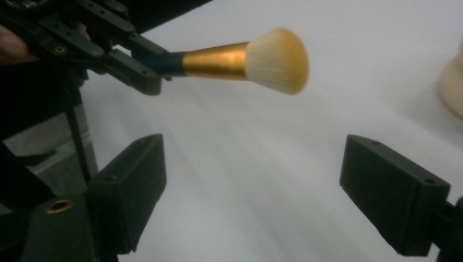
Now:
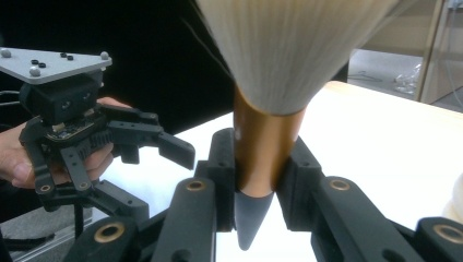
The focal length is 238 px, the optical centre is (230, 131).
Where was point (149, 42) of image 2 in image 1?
out of view
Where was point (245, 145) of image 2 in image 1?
moved
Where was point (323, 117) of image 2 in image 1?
out of view
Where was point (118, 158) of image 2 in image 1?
hidden
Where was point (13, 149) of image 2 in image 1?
out of view
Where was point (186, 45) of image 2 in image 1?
out of view
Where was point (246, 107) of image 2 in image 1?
moved
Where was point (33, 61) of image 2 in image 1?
out of view
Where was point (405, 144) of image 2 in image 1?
[411, 15]
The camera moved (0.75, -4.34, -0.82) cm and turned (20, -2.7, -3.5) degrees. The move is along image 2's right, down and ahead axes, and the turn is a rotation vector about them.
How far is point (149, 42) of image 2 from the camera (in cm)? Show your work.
In image 1: out of view, so can't triangulate
Depth ≈ 68.3 cm
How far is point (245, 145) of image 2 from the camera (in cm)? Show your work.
In image 1: it moved, so can't triangulate
Depth ≈ 7.7 cm
